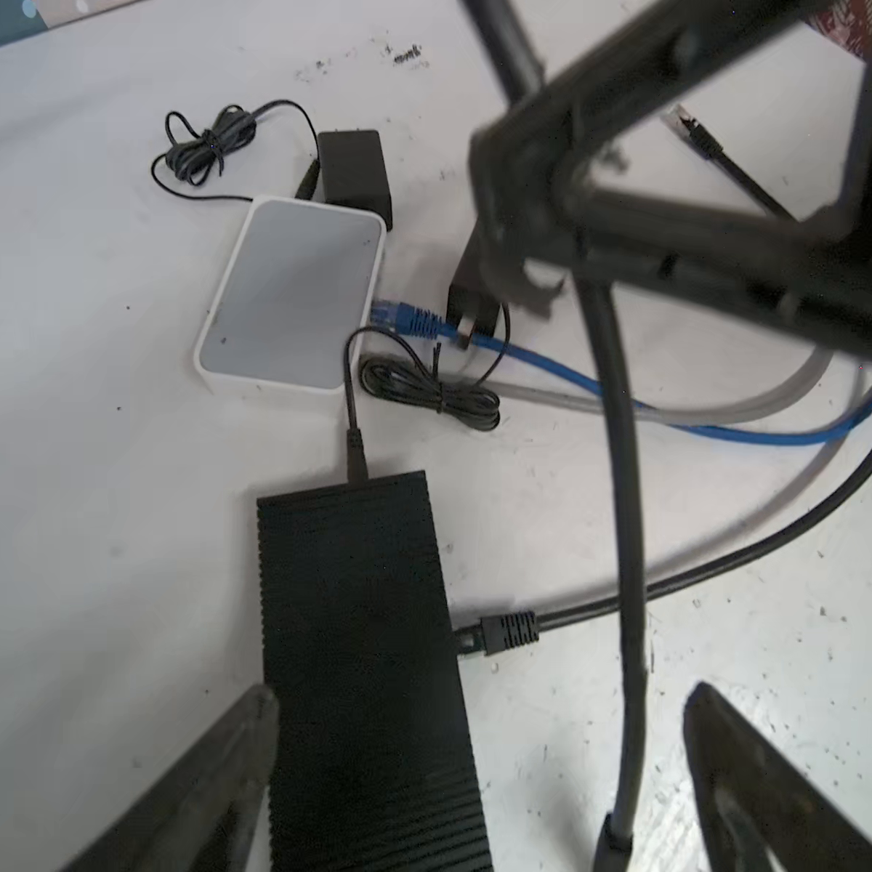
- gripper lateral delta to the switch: left 0.04 meters
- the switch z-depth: 0.17 meters
